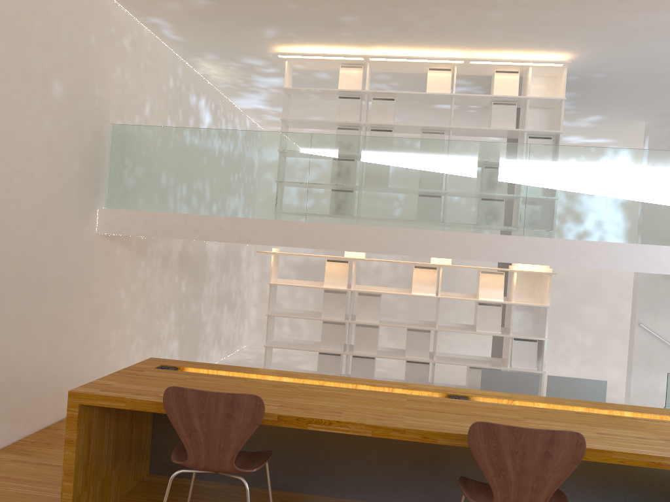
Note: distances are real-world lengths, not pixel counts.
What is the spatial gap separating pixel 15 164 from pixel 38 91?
59cm

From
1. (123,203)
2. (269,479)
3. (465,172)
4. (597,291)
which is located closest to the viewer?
(269,479)

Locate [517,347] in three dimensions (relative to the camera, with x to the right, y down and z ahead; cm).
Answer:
(185, 98, 589)

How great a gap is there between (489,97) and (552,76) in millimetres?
799

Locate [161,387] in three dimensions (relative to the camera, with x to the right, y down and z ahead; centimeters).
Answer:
(-74, 58, 248)

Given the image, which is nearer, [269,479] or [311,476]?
[269,479]

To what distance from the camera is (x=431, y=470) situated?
2.86 m

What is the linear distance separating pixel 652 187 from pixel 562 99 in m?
1.51

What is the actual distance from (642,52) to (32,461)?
19.3 ft

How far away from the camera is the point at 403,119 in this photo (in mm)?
8848

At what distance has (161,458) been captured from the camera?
9.95ft

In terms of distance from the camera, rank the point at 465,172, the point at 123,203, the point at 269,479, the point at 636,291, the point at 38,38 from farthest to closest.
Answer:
1. the point at 636,291
2. the point at 123,203
3. the point at 465,172
4. the point at 38,38
5. the point at 269,479

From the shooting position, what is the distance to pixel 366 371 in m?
6.07

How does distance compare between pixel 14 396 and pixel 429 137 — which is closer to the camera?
pixel 14 396

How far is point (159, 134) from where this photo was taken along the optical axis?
514 cm

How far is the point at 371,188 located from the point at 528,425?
2921mm

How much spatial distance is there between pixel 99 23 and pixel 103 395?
3.77 m

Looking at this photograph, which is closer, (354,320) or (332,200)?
(332,200)

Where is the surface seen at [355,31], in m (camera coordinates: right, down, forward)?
(0.19, -2.06, 5.44)

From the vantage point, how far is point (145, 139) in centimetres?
516

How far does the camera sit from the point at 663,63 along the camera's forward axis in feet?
18.7

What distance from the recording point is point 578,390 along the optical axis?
4.64m

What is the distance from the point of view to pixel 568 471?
1.96 metres
